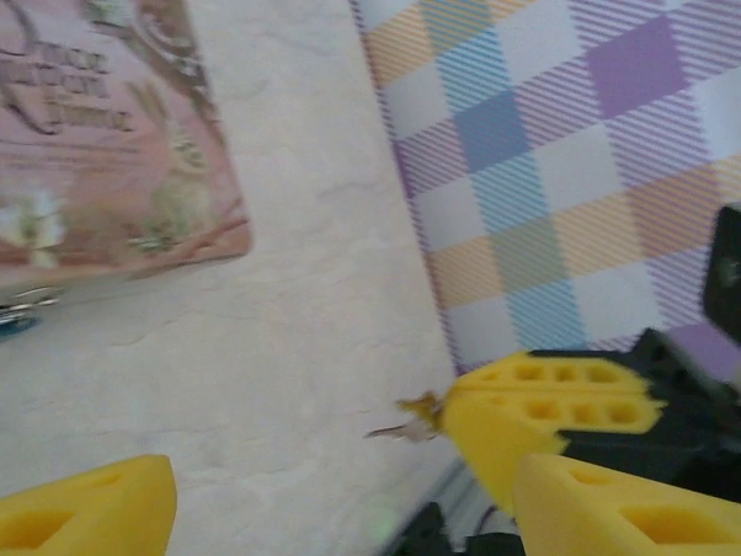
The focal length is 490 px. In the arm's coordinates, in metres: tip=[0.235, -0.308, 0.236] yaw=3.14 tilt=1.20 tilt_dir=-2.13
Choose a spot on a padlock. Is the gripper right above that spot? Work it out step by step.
Padlock: pixel (6, 322)
Where the gripper would land: left of the image
Gap right in the image ≈ -0.014 m, ignoring height (the point only appears right of the landing spot because of the viewpoint)
Gap up in the image ≈ 0.072 m
Image right, in the arm's axes = (cos(yaw), sin(yaw)) = (cos(3.14), sin(3.14)) = (-1.000, 0.002)
Image up, in the arm's axes = (-sin(yaw), cos(yaw)) = (-0.002, -1.000)
Move = gap right · image right + gap up · image up = -0.014 · (-1.000, 0.002) + 0.072 · (-0.002, -1.000) = (0.014, -0.072) m
New position = tip + move = (0.235, -0.308) + (0.014, -0.072) = (0.249, -0.380) m
Distance to move = √(0.014² + (-0.072)²) = 0.073 m
Lined up (within 0.02 m)? 0.073 ≥ 0.02, so no
